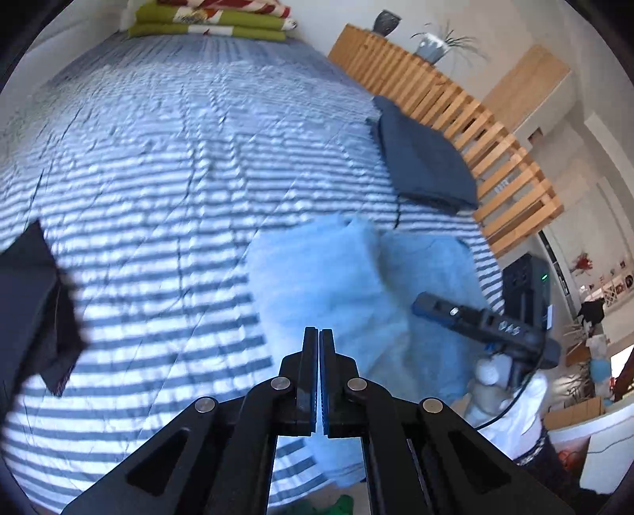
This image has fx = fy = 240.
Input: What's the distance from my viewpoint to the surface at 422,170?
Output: The surface at 422,170 sits about 42.4 centimeters away.
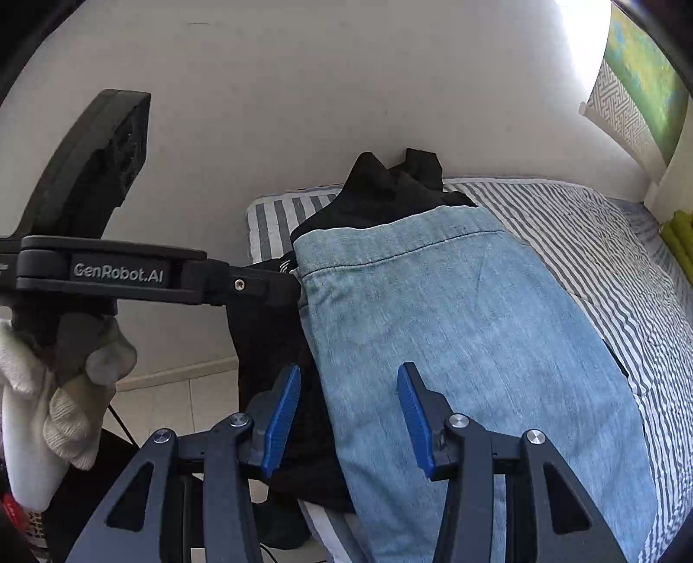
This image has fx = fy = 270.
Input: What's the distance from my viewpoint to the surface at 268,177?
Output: The surface at 268,177 sits about 35.8 centimeters away.
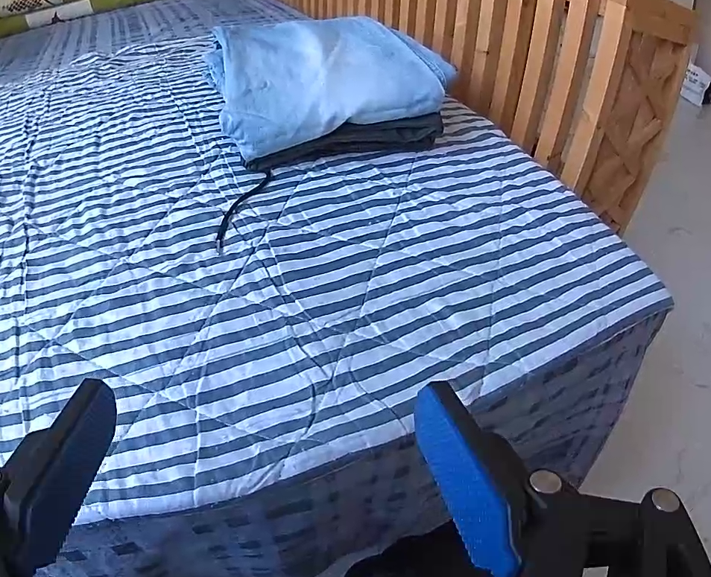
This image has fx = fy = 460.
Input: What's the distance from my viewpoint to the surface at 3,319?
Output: The surface at 3,319 sits about 31.0 centimeters away.
